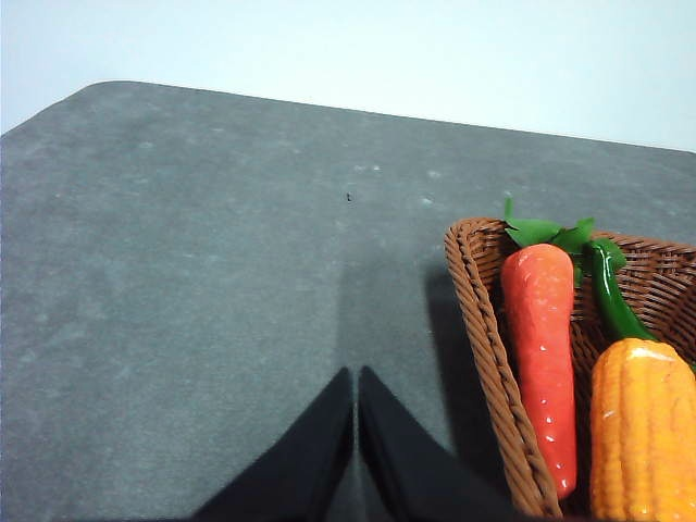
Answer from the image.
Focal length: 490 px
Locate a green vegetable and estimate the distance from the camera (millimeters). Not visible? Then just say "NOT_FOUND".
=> (611, 294), 306 millimeters
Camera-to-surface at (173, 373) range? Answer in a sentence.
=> The distance between the lens and the surface at (173, 373) is 271 millimeters.
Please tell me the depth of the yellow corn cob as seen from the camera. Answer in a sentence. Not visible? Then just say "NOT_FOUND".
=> From the lens, the yellow corn cob is about 202 millimeters away.
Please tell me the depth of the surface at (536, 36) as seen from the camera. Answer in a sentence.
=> Judging by eye, the surface at (536, 36) is 663 millimeters from the camera.
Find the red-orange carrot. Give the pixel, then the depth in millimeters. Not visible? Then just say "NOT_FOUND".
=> (541, 349), 254 millimeters
